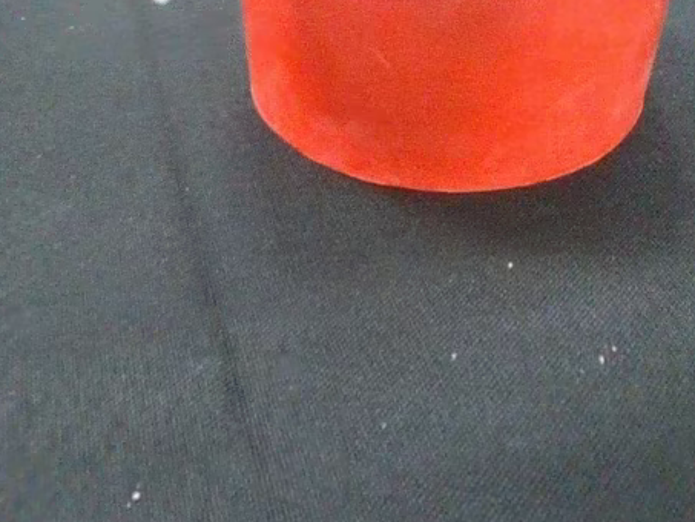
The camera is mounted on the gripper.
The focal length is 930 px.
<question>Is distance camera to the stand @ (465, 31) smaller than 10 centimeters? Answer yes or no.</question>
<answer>No.</answer>
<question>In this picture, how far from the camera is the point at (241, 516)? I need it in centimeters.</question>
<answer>Estimated at 13.5 centimeters.</answer>
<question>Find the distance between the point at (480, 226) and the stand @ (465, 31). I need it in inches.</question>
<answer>Close to 1.5 inches.</answer>
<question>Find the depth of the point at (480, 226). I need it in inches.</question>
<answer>Close to 7.1 inches.</answer>
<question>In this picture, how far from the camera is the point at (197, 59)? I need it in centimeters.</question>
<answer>The point at (197, 59) sits about 23.1 centimeters away.</answer>
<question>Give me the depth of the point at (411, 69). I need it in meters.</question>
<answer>The depth is 0.174 meters.</answer>
